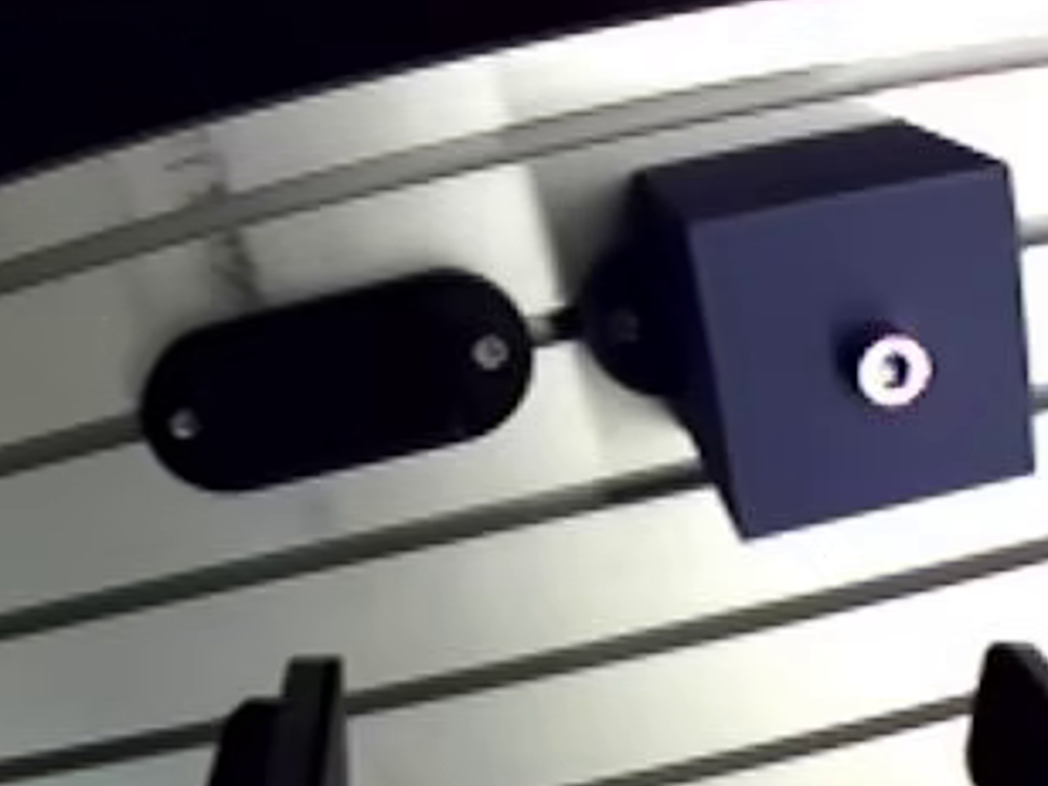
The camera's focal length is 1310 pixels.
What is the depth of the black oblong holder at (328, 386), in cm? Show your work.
True size ≈ 10.3 cm
Opposite edges: (144, 428), (529, 337)
Size in the image = √((529 − 144)² + (428 − 337)²) = 396 px
Distance from the camera = focal length × true size / size in the image = 1310 × 10.3 / 396 = 34.1 cm
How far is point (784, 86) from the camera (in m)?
0.317
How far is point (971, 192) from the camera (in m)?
0.255
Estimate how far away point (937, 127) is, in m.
0.315
